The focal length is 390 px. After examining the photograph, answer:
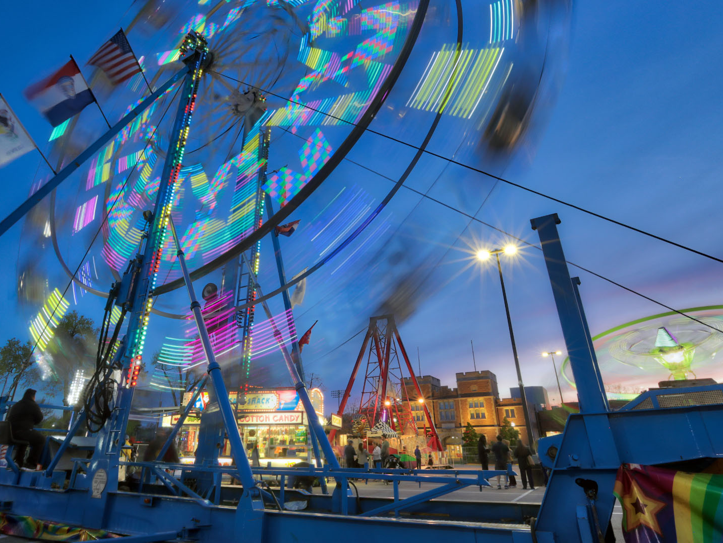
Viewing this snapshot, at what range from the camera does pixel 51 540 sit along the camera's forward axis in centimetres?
458

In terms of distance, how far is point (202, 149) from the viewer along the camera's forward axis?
1017cm

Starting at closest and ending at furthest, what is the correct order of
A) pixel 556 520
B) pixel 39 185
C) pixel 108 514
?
pixel 556 520 → pixel 108 514 → pixel 39 185

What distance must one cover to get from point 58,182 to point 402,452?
2179cm

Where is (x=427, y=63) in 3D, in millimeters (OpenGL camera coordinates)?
(938, 3058, -5848)

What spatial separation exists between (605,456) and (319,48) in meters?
7.86

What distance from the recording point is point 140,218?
990cm

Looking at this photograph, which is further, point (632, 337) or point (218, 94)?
point (632, 337)

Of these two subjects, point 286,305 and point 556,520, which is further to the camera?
point 286,305

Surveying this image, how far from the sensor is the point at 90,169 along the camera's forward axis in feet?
32.3

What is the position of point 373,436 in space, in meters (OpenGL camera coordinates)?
(0.63, -10.77, -25.60)

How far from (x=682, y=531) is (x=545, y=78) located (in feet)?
16.7

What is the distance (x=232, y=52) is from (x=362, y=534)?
1076 centimetres

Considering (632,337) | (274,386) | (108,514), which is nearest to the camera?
(108,514)

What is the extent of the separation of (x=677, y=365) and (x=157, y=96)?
16.7m

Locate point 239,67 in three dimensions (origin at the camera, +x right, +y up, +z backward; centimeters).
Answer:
(-317, 522, -974)

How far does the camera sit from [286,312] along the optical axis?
837cm

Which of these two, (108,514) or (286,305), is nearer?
(108,514)

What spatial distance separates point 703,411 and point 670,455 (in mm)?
376

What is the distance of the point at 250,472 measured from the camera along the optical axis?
152 inches

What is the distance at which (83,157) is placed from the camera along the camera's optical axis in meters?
6.73

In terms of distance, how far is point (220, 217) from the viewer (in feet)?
31.6

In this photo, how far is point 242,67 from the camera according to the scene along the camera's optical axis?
31.7 ft
